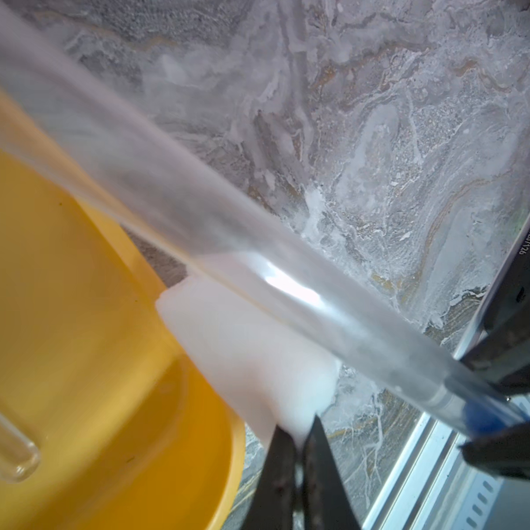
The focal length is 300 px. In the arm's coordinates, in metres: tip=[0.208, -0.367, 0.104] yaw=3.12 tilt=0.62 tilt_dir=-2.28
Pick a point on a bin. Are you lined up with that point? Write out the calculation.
Bin: pixel (17, 275)
Where the gripper would land if it went straight down: (238, 351)
Gap right in the image ~ -0.100 m
Gap up in the image ~ 0.045 m
Image right, in the arm's axes = (cos(yaw), sin(yaw)) = (cos(3.12), sin(3.12)) = (-1.000, 0.022)
Image up, in the arm's axes = (-sin(yaw), cos(yaw)) = (-0.022, -1.000)
Move = gap right * image right + gap up * image up = -0.100 * (-1.000, 0.022) + 0.045 * (-0.022, -1.000) = (0.099, -0.047) m
Target = tip + move = (0.208, -0.367) + (0.099, -0.047) = (0.307, -0.414) m
Length of the move = sqrt(0.099**2 + (-0.047)**2) = 0.110 m
Lined up (within 0.02 m)? 0.110 >= 0.02, so no
